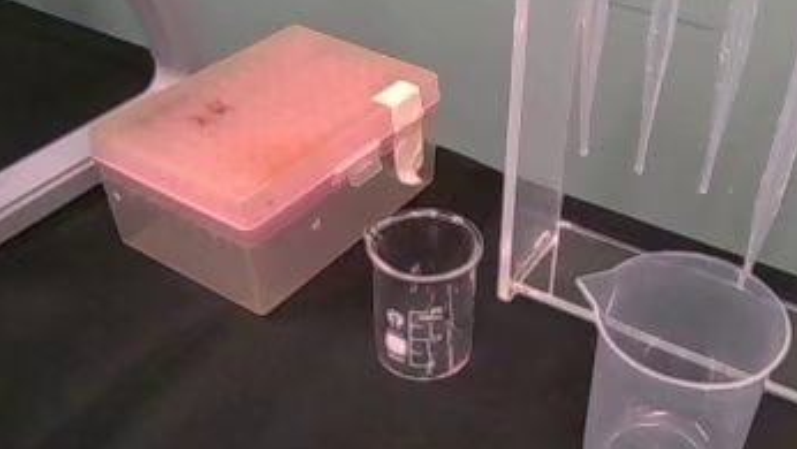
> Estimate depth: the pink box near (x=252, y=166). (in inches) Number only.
12.9
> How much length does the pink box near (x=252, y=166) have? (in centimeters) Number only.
13.9
